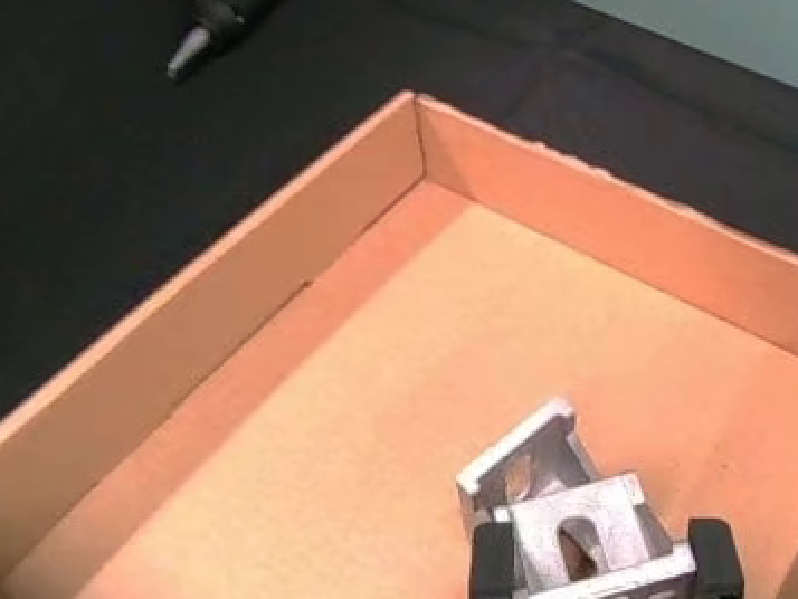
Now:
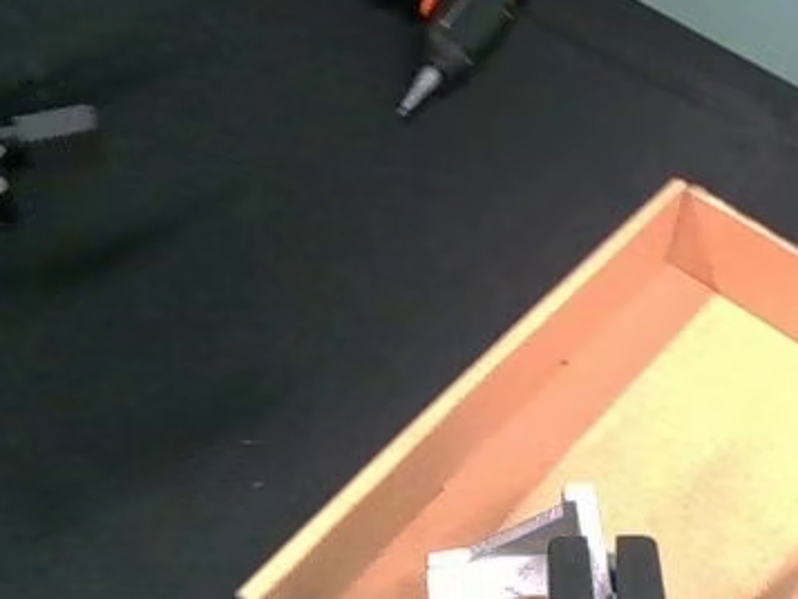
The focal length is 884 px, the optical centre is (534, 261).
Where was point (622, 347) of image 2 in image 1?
[368, 263]
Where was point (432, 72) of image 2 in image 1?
[200, 33]
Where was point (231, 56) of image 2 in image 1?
[8, 46]
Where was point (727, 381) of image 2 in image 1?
[473, 282]
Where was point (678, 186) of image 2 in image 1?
[405, 97]
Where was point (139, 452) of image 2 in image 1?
out of view
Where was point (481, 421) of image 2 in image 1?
[197, 342]
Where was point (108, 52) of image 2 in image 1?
out of view
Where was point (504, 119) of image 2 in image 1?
[276, 70]
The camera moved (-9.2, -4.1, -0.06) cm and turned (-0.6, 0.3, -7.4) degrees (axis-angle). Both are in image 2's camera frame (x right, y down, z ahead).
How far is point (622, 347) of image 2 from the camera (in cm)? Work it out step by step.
Same point in image 1: (368, 263)
Lens distortion: small
With the camera's turn undone = (368, 263) rotated by (0.6, -0.3, 7.4) degrees = (365, 232)
Disparity in x = 365 - 622 = -257 px
Pixels from centre = 365 - 534 = -169 px
Depth = (focal length * move right - pixels from centre * move ahead) / disparity = (884 * (-9.2) - (-169) * (-0.06)) / (-257) = (-8132.8 - 10.14) / (-257) = -8142.94 / (-257) = 31.7 cm
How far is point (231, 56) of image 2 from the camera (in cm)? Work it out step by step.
Same point in image 1: (8, 46)
Lens distortion: small
With the camera's turn undone = (8, 46) rotated by (0.6, -0.3, 7.4) degrees = (33, -31)
Disparity in x = 33 - 231 = -198 px
Pixels from centre = 33 - 534 = -501 px
Depth = (focal length * move right - pixels from centre * move ahead) / disparity = (884 * (-9.2) - (-501) * (-0.06)) / (-198) = (-8132.8 - 30.06) / (-198) = -8162.86 / (-198) = 41.2 cm
